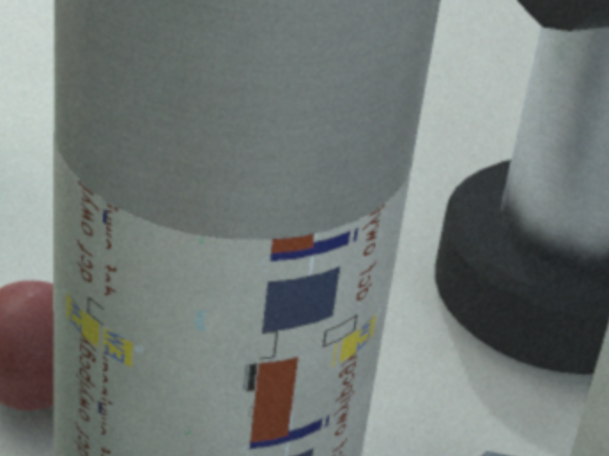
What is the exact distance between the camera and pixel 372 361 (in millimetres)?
393

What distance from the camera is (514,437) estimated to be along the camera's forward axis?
0.516 meters

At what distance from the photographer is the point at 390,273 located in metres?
0.378

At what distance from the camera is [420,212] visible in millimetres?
616

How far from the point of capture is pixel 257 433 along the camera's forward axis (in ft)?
1.226

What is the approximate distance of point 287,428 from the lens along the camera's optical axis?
1.235ft

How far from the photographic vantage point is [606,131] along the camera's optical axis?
0.502 m

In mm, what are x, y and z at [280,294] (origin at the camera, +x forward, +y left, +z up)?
(347, 5, -15)

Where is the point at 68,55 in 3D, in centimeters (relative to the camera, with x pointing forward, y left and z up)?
(33.3, 5.2, 3.8)

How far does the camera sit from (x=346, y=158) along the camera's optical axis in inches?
13.02

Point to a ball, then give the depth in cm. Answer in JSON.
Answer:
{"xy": [13, 345], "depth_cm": 47.7}
